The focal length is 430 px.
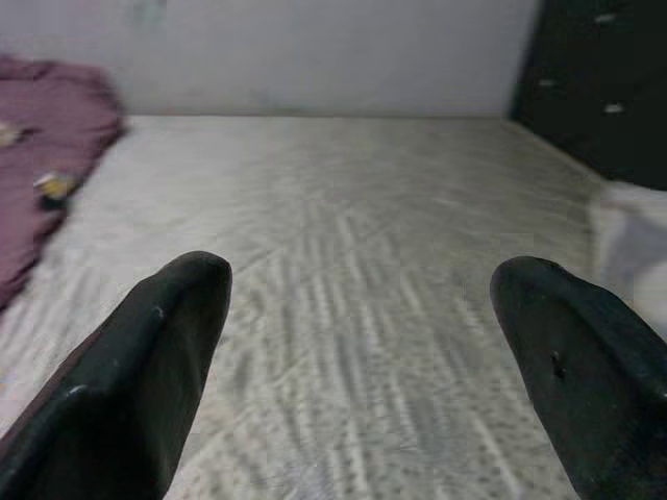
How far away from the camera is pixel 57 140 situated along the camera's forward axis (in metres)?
0.936

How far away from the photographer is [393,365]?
0.528 m

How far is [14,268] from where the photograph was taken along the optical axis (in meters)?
0.615

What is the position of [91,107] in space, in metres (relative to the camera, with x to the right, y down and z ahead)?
(-0.596, -0.353, 1.021)

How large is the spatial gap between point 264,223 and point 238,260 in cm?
12.0

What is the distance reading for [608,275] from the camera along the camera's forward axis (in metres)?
0.628

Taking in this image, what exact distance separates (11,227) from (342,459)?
0.641 metres

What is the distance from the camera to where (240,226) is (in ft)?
2.515

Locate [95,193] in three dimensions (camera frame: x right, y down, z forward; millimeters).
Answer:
(-477, -117, 832)

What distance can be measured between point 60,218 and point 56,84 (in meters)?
0.512

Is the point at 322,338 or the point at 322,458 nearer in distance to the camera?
the point at 322,458

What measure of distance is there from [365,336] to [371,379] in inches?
2.71

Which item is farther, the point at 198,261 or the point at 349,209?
the point at 349,209

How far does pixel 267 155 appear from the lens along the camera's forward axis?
102.6cm

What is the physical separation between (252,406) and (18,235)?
1.639 feet

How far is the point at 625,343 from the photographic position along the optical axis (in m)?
0.063

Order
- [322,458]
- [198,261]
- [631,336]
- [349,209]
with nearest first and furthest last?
[631,336] < [198,261] < [322,458] < [349,209]

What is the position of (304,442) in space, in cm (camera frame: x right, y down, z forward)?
(-3.3, 19.7, 43.8)

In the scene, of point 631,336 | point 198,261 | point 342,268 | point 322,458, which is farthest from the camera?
point 342,268

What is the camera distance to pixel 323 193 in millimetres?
889

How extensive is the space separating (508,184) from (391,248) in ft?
1.386

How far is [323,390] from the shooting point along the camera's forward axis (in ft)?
1.611

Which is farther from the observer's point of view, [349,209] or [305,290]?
[349,209]
